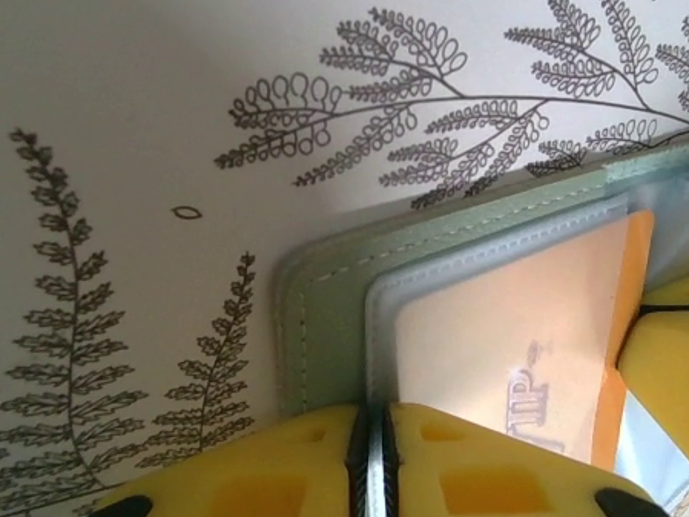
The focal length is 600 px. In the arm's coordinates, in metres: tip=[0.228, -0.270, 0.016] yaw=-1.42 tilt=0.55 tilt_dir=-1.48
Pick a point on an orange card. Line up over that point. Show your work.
Orange card: at (525, 332)
Going straight down, the gripper lands at: (372, 428)
Error right in the picture ≈ 0.029 m
Error up in the picture ≈ 0.009 m
Picture right, in the arm's axes = (cos(yaw), sin(yaw)) = (cos(-1.42), sin(-1.42)) = (0.150, -0.989)
Picture up, in the arm's axes = (-sin(yaw), cos(yaw)) = (0.989, 0.150)
Move = error right × picture right + error up × picture up = 0.029 × (0.150, -0.989) + 0.009 × (0.989, 0.150) = (0.013, -0.027) m
Goal = tip + move = (0.228, -0.270) + (0.013, -0.027) = (0.241, -0.297) m
Distance to move = √(0.013² + (-0.027)²) = 0.030 m
Lined up to begin with (within 0.02 m)? 0.030 ≥ 0.02, so no
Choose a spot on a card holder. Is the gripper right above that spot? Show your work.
Card holder: at (327, 302)
Going straight down, the gripper lands at: (372, 428)
Error right in the picture ≈ -0.006 m
Error up in the picture ≈ 0.026 m
Picture right, in the arm's axes = (cos(yaw), sin(yaw)) = (cos(-1.42), sin(-1.42)) = (0.150, -0.989)
Picture up, in the arm's axes = (-sin(yaw), cos(yaw)) = (0.989, 0.150)
Move = error right × picture right + error up × picture up = -0.006 × (0.150, -0.989) + 0.026 × (0.989, 0.150) = (0.025, 0.010) m
Goal = tip + move = (0.228, -0.270) + (0.025, 0.010) = (0.253, -0.260) m
Distance to move = √(0.025² + 0.010²) = 0.027 m
Lined up (within 0.02 m)? 0.027 ≥ 0.02, so no
